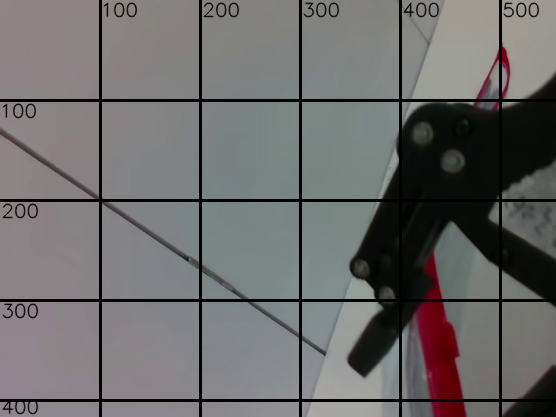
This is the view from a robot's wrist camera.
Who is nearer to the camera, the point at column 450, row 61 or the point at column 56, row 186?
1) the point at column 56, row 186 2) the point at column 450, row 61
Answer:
1) the point at column 56, row 186
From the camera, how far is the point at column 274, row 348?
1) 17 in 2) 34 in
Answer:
1) 17 in
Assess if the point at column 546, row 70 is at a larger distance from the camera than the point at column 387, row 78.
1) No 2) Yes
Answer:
1) No
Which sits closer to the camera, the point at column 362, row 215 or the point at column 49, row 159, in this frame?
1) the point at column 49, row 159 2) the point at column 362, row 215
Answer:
1) the point at column 49, row 159
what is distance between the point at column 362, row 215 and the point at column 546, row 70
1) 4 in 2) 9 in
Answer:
2) 9 in
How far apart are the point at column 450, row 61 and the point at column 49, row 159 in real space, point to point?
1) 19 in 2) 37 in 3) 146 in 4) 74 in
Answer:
1) 19 in
